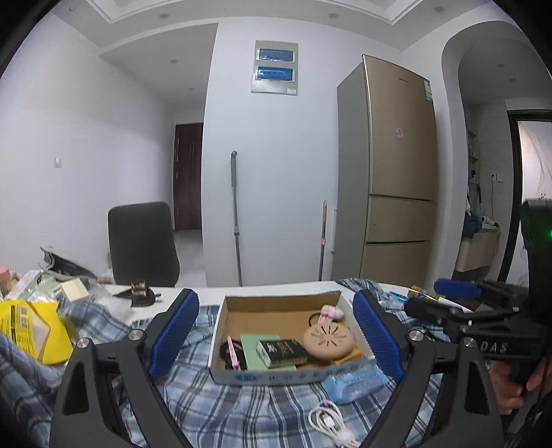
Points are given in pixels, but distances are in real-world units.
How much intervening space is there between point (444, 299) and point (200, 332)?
599mm

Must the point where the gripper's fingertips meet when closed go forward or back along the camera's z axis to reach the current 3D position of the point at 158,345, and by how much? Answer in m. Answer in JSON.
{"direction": "back", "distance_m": 0.062}

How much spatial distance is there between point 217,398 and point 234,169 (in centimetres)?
131.5

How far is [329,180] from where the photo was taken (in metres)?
1.439

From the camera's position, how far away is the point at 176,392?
0.627ft

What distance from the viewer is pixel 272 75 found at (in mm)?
1215

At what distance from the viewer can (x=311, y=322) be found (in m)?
0.378

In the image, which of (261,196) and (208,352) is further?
(261,196)

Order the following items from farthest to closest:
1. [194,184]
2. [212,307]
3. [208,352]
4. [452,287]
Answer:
[194,184]
[212,307]
[208,352]
[452,287]

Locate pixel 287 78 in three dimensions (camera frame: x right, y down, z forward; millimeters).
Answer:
(85, -1112, 1231)

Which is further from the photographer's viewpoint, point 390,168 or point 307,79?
point 307,79

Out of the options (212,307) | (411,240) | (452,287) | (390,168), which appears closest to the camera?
(452,287)

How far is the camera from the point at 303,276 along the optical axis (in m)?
1.584

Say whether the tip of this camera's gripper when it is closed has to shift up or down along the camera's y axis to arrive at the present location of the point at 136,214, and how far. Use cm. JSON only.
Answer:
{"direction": "up", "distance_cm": 12.3}

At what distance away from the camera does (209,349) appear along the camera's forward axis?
0.989 ft

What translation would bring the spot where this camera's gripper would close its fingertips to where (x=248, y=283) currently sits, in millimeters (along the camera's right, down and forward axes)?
(-205, 347, 1415)

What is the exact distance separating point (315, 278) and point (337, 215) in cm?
51.4

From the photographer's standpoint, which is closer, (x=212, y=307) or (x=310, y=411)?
(x=310, y=411)

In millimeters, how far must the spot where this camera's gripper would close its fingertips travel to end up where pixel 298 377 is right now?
186

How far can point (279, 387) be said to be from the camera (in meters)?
0.232

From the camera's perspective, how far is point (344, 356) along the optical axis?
0.862 ft

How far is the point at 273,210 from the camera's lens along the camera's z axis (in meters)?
1.449

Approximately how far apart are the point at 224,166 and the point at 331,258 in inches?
40.46

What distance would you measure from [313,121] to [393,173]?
69.8 cm

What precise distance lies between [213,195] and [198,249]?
6.578 ft

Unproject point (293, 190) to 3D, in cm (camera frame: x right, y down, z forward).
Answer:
(11.9, -29.2, 143.2)

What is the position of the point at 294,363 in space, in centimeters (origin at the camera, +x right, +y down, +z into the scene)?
(2.6, 18.7, 26.0)
